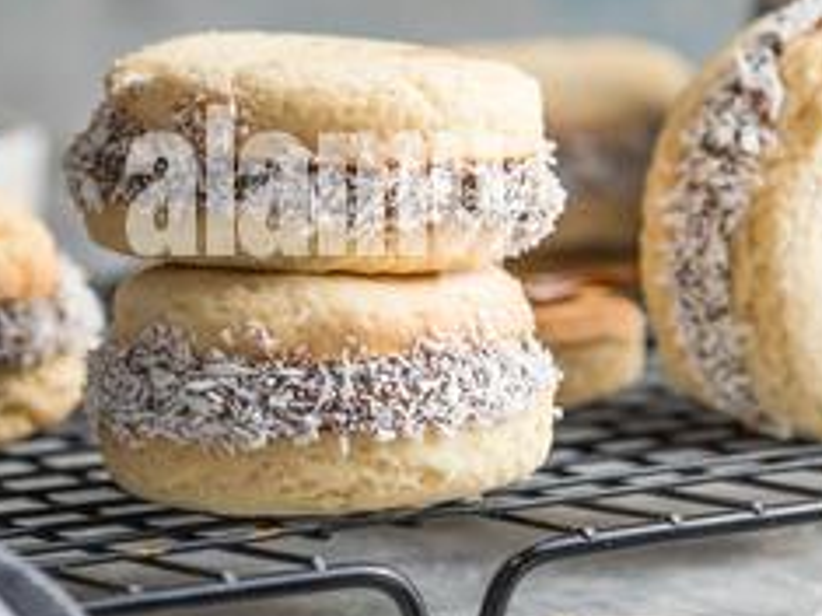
The alfajor cookie at (x=316, y=155) — real length? (Unit: millimeters) A rough figure will do. Number only.
63
